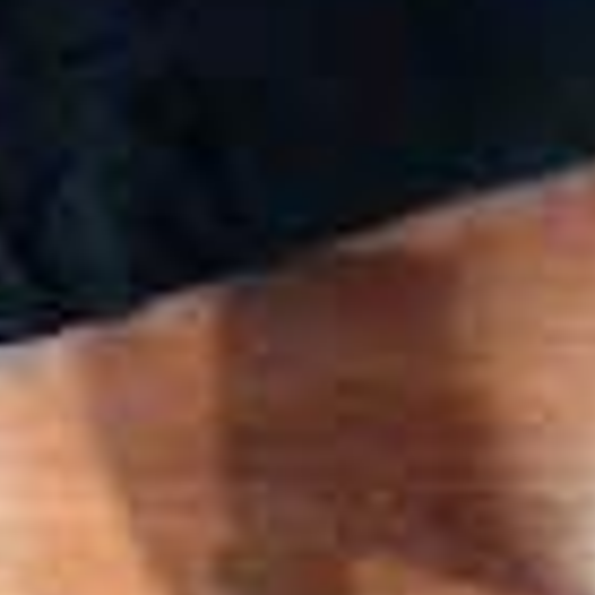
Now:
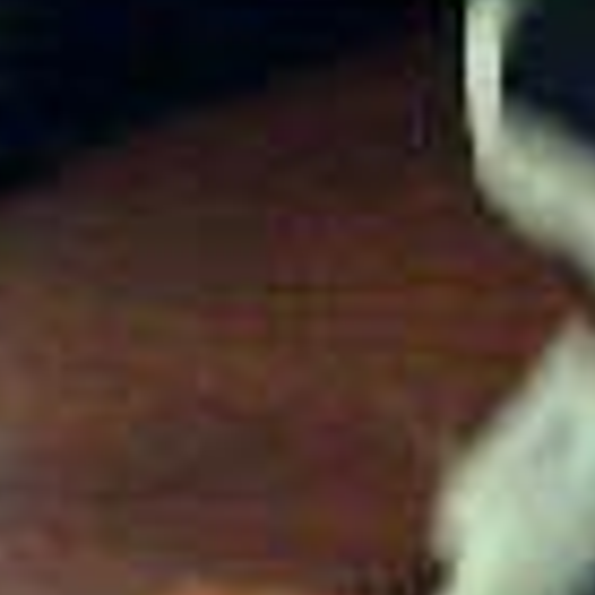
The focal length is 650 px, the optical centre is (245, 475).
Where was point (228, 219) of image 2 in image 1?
[382, 286]
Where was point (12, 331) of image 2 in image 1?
[250, 341]
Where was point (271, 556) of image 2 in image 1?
[392, 474]
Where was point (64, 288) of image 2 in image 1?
[287, 318]
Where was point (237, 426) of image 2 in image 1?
[378, 395]
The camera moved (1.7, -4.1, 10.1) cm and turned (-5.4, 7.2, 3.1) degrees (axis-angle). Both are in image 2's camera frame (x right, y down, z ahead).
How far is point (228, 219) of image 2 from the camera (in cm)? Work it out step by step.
Match in image 1: (382, 286)
Lens distortion: too large to triangulate
Depth by eye ≈ 9.7 cm
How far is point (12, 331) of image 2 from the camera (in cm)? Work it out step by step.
Match in image 1: (250, 341)
Lens distortion: too large to triangulate
Depth by eye ≈ 12.9 cm
